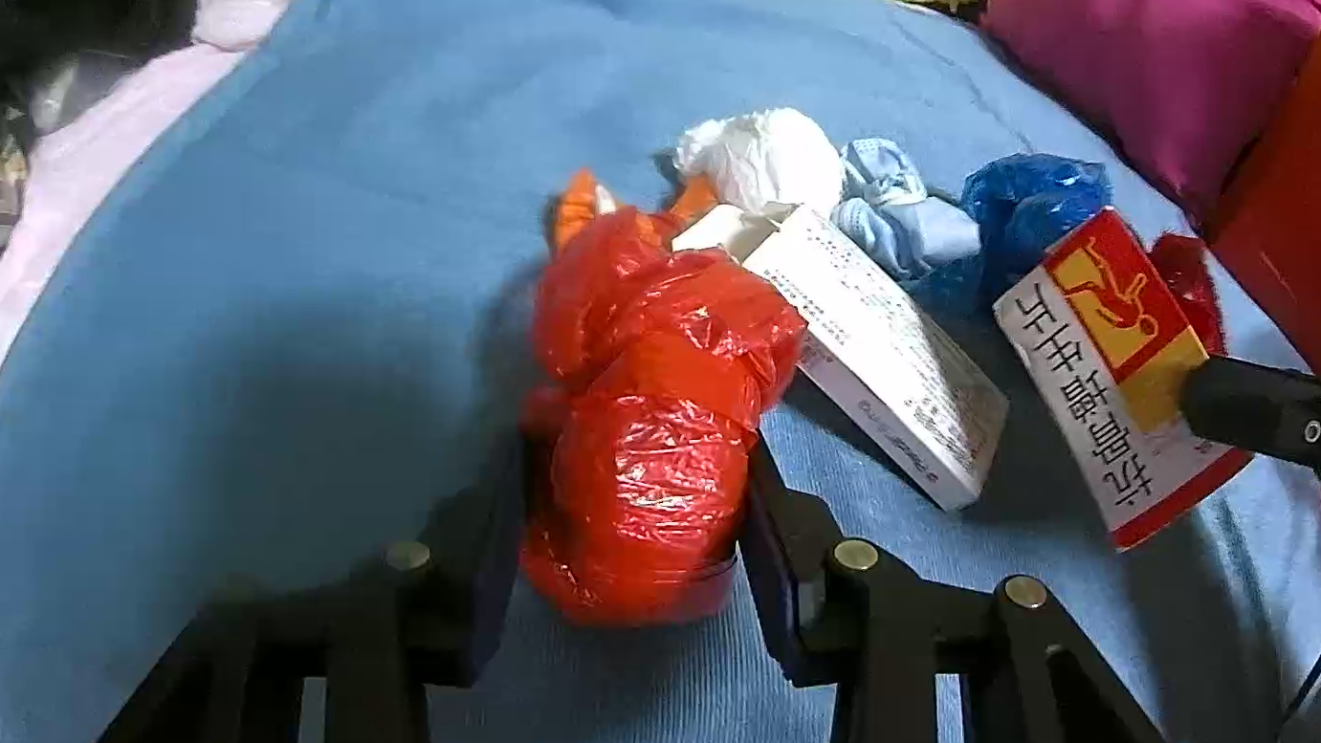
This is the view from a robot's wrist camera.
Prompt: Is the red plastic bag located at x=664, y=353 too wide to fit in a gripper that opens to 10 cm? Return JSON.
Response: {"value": false}

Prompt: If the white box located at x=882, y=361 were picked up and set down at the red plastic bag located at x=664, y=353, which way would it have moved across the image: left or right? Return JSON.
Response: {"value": "left"}

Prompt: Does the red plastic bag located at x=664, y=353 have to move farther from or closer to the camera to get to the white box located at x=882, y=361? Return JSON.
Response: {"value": "farther"}

